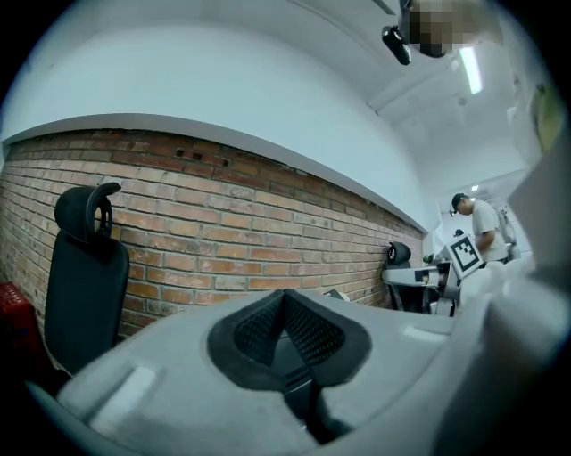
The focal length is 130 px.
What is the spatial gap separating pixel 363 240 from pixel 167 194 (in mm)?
1078

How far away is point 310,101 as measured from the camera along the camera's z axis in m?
0.591

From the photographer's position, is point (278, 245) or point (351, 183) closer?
point (278, 245)

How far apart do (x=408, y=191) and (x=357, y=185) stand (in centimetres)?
101.4

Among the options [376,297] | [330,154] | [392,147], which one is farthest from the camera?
[392,147]

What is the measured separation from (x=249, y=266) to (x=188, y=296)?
0.801 ft

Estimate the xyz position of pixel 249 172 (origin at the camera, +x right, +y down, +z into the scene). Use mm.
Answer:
(-153, -229, 542)

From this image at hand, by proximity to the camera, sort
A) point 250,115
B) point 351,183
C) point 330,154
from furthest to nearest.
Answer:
point 351,183 → point 330,154 → point 250,115

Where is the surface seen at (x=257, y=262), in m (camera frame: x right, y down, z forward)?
(-0.108, 0.142, 0.506)

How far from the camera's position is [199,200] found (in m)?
0.440

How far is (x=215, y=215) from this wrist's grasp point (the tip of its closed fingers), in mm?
447

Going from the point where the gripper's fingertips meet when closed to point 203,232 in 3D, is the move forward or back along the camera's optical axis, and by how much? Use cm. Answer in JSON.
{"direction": "forward", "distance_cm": 32.4}

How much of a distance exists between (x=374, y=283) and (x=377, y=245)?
295mm

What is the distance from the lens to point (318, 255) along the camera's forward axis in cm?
64.6

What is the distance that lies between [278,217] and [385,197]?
785 millimetres

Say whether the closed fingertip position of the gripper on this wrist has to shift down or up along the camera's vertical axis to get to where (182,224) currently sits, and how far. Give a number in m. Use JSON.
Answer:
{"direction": "up", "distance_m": 0.057}

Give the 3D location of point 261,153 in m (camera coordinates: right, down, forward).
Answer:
(-0.098, -0.301, 0.516)

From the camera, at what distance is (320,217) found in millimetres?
684

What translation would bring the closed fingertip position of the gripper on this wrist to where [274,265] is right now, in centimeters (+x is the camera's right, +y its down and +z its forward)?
(-5.3, 11.0, 42.5)

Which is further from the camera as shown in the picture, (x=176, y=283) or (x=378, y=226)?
(x=378, y=226)

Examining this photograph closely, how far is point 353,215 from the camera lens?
2.697 feet

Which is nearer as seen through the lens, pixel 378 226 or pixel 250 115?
pixel 250 115

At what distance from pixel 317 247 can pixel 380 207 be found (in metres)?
0.827

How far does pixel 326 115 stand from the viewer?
631 millimetres

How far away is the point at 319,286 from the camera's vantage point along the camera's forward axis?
623 mm

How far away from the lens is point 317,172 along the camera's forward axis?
2.023ft

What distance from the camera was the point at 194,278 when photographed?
39.5cm
